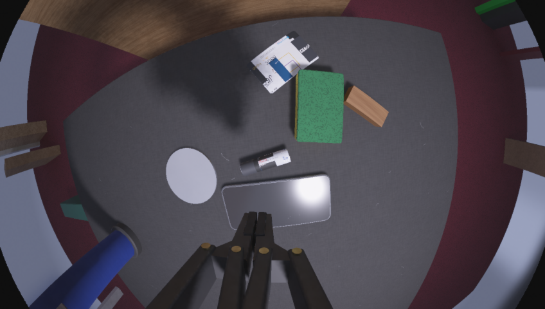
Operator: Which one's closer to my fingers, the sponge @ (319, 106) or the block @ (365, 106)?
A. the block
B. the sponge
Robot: B. the sponge
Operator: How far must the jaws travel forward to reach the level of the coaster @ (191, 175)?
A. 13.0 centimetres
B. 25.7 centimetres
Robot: A. 13.0 centimetres
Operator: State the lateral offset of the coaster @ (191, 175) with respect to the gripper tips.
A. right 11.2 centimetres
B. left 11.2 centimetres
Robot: B. left 11.2 centimetres
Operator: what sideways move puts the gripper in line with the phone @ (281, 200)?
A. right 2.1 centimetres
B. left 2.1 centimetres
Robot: A. right 2.1 centimetres
